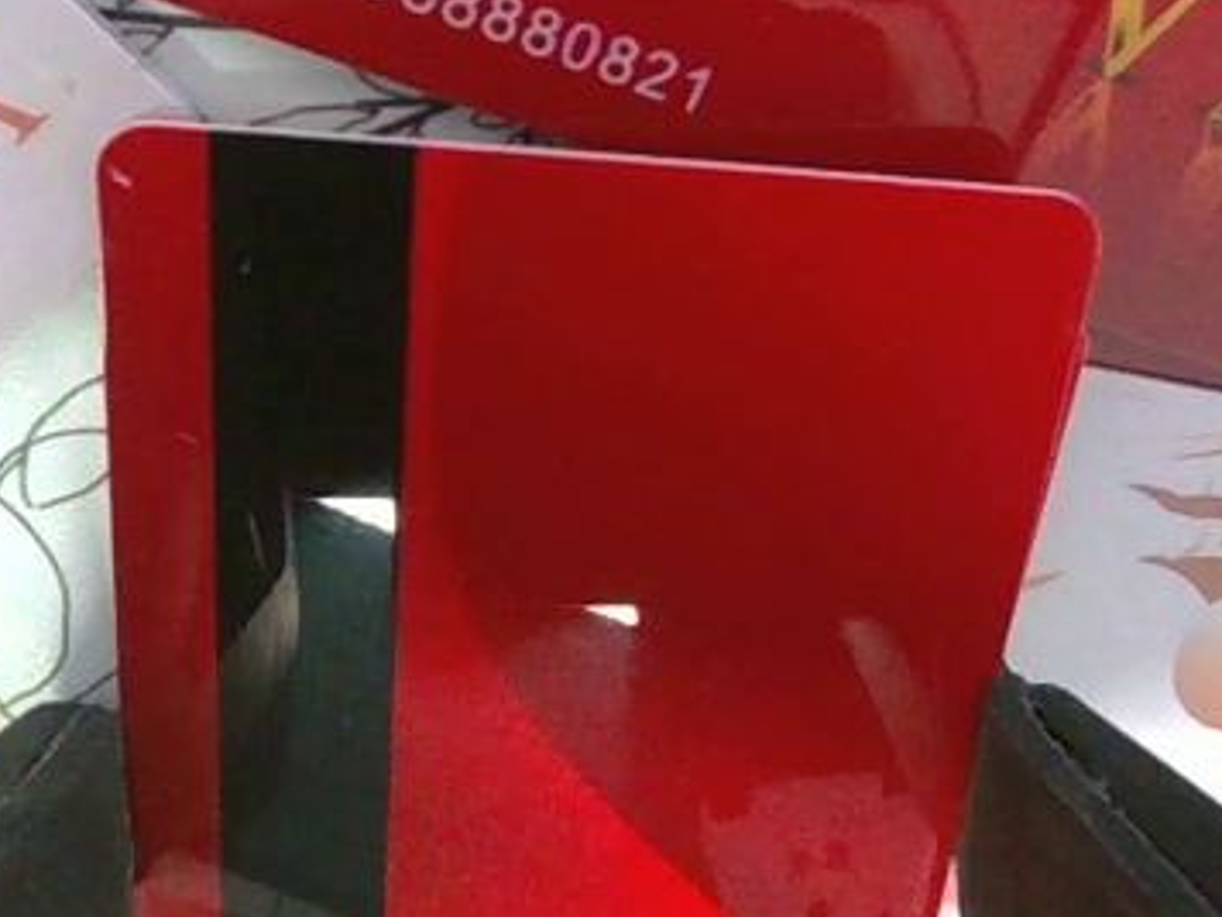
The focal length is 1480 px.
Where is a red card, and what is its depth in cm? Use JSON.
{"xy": [592, 424], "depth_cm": 8.3}
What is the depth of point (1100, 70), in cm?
8.3
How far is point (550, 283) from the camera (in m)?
0.080
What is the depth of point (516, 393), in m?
0.082
